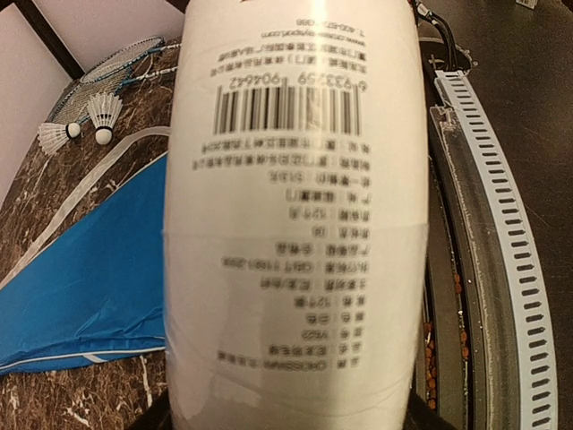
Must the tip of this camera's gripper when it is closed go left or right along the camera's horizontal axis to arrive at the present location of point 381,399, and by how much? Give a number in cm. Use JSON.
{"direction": "right", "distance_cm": 1.7}

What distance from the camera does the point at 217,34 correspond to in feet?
0.152

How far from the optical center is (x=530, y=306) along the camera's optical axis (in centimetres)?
18.4

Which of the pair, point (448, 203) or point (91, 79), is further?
point (91, 79)

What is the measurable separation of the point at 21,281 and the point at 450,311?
1.575ft

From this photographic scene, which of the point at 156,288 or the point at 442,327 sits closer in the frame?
the point at 442,327

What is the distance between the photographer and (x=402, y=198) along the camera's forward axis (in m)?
0.048

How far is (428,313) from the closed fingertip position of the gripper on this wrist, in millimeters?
172

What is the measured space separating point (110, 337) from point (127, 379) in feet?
0.706

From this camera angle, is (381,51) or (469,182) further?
(469,182)

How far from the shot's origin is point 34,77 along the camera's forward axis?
1.803 ft

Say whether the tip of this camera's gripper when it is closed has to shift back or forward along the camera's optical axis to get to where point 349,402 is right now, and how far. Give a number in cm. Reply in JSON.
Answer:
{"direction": "back", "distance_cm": 4.8}

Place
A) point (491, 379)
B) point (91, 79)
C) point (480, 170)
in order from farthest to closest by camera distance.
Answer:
1. point (91, 79)
2. point (480, 170)
3. point (491, 379)

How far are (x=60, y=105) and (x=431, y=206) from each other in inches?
30.38

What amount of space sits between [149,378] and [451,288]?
0.271 meters

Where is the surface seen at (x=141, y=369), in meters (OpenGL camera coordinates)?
(-0.045, -0.051, -0.086)

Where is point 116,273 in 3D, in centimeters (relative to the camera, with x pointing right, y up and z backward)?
(-16.4, -5.8, -27.9)

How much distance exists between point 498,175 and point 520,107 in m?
0.119

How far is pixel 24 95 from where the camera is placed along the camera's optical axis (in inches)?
20.76

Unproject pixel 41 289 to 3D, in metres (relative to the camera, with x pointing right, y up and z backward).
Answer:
(-0.281, -0.087, -0.281)

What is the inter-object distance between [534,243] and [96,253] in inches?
17.12

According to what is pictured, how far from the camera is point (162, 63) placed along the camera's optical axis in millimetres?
505

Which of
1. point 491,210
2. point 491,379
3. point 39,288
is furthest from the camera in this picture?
point 39,288

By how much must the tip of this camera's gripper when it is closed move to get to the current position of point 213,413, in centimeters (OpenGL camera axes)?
(-1.4, 2.0, 4.7)

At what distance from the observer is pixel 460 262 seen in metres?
0.221

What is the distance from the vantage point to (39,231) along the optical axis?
0.374 meters

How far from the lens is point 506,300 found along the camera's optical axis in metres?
0.193
